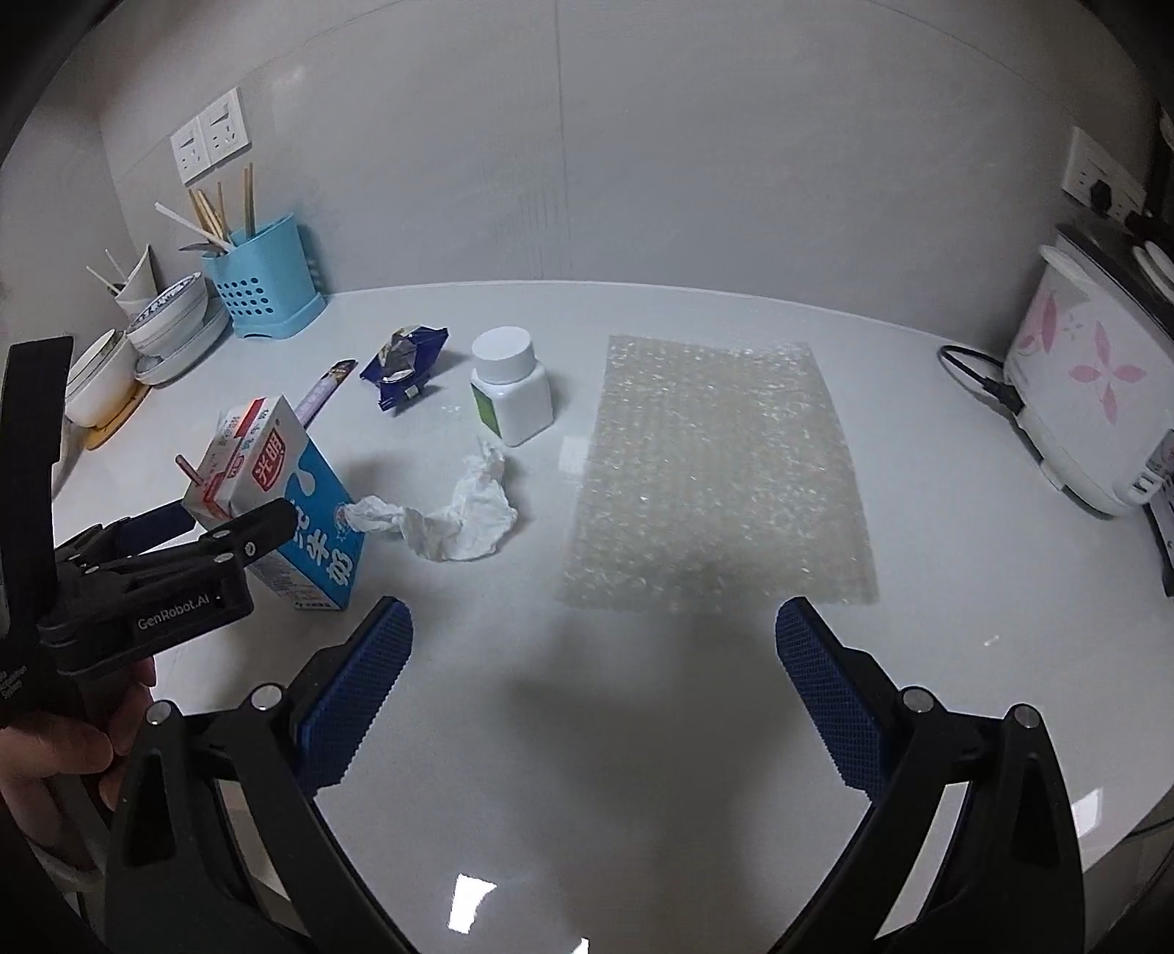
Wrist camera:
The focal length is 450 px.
Q1. Edge to edge, how wide is the white pill bottle? Measure in cm. No need to be exact. Answer in a sentence.
A1. The white pill bottle is approximately 5 centimeters in width.

Q2. I'm trying to tell which is farther from the camera, the blue utensil holder or the tissue at <470, 528>. Answer in a sentence.
A2. As for the blue utensil holder and the tissue at <470, 528>, the farther away is the blue utensil holder.

Q3. Longest side of the white pill bottle — how long? Measure in cm. No need to be exact. Answer in a sentence.
A3. In real life, the white pill bottle is about 8 centimeters long.

Q4. depth of the white pill bottle
Measure in cm. No need to be exact. Answer in a sentence.
A4. Along the camera's viewing axis, the white pill bottle is 26 centimeters out.

